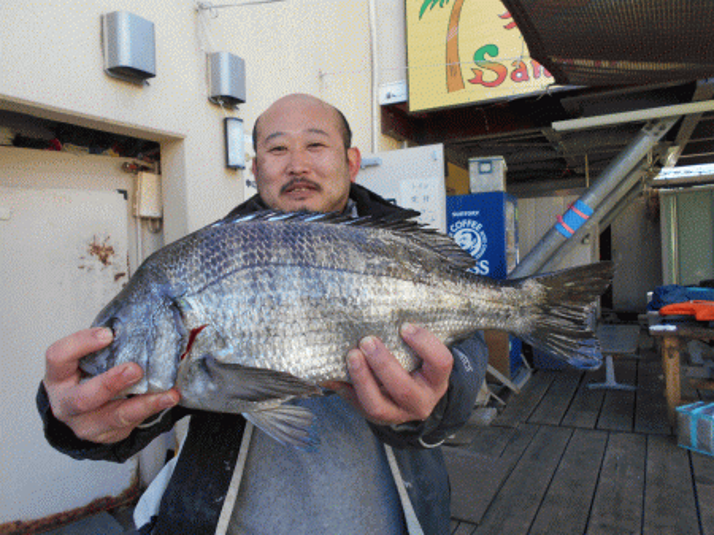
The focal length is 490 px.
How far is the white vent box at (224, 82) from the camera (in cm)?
359.2
